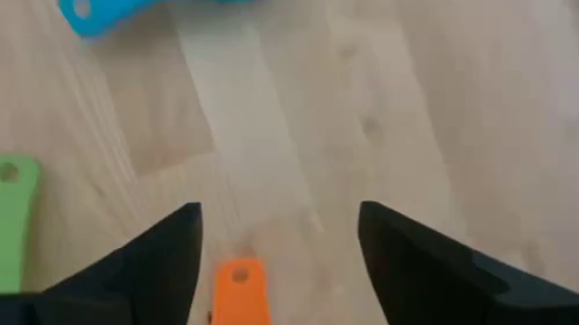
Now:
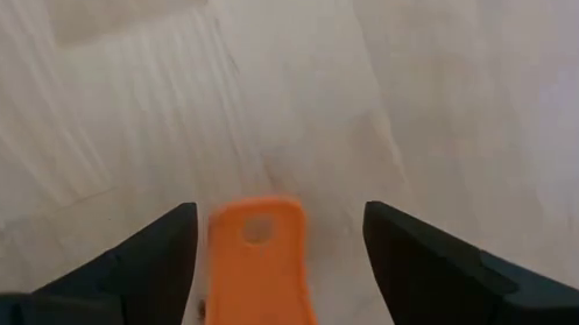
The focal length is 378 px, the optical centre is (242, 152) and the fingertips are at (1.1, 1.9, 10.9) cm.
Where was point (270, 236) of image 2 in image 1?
[248, 281]
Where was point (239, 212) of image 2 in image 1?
[230, 266]
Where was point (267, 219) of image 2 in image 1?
[246, 270]
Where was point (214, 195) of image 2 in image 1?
[216, 255]
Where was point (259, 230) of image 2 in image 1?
[240, 275]
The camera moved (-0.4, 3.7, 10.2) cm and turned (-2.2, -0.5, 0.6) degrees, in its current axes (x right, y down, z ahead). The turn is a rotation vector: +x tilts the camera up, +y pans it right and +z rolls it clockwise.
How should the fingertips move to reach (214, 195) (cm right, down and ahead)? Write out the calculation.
Match in image 1: (216, 255)
Lens distortion: small
Corrected for the turn = (216, 255) rotated by (2.2, 0.5, -0.6) degrees = (221, 240)
Disparity in y = 240 - 195 = 45 px
Pixels from centre = 240 - 152 = 88 px
Depth = (focal length * move down - pixels from centre * move ahead) / disparity = (378 * 3.7 - 88 * 10.2) / 45 = (1398.6 - 897.6) / 45 = 501 / 45 = 11.1 cm
Right of the camera = (x - centre x) * depth / focal length = (214 - 242) * 11.1 / 378 = -0.8 cm
Down from the camera = (y - centre y) * depth / focal length = (195 - 152) * 11.1 / 378 = 1.3 cm
From the fingertips = (right, down, depth) - fingertips = (-0.8, 1.3, 11.1) - (1.1, 1.9, 10.9) = (-1.9, -0.6, 0.2) cm
Between the fingers? yes
